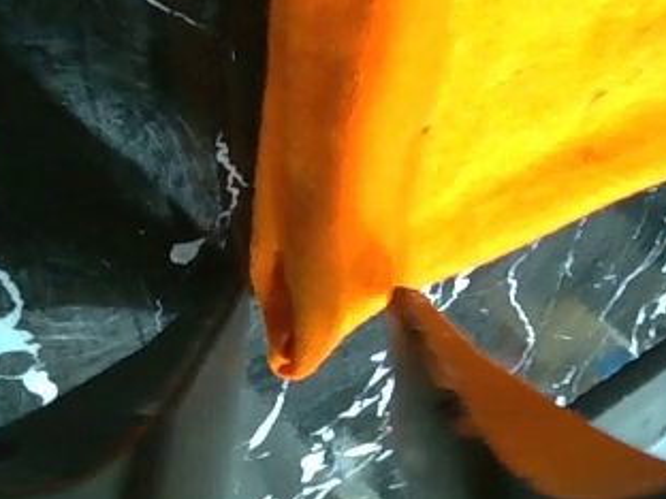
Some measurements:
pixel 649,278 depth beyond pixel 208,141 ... 6.9 inches
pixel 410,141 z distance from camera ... 5.2 inches
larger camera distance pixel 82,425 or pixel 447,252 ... pixel 447,252
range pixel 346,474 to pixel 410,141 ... 5.7 inches
